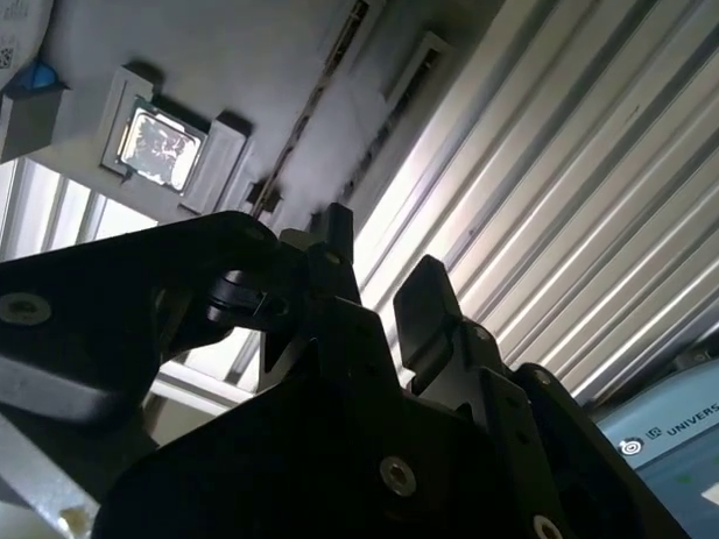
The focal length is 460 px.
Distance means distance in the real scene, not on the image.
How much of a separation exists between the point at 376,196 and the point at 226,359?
158 millimetres

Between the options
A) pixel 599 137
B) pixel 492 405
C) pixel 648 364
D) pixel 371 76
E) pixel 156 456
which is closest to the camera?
pixel 156 456

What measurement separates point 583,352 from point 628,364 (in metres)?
0.036

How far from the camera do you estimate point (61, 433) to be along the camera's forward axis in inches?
2.44

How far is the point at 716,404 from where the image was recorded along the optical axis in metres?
0.287

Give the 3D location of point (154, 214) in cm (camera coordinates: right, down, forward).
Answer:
(-11.4, -3.0, 25.6)

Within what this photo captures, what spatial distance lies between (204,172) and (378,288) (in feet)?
0.399

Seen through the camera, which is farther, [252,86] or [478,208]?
[478,208]

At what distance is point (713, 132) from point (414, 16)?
16.9 centimetres

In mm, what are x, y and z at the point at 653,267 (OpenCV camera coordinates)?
(179, -1, 277)

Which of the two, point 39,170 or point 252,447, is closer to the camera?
point 252,447

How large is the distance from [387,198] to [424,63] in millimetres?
78

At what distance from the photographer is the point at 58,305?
2.73 inches

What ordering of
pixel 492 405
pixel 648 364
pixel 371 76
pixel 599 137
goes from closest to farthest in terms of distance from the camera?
pixel 492 405
pixel 371 76
pixel 599 137
pixel 648 364

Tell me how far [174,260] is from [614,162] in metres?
0.241

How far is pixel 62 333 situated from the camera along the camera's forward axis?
0.066 m

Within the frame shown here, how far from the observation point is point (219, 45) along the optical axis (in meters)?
0.214

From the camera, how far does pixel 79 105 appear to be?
22.8 centimetres

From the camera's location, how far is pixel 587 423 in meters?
0.103

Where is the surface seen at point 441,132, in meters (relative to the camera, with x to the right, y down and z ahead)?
(0.043, -0.072, 0.240)

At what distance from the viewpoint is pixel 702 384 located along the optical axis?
0.925 feet

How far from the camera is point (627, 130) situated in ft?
0.778
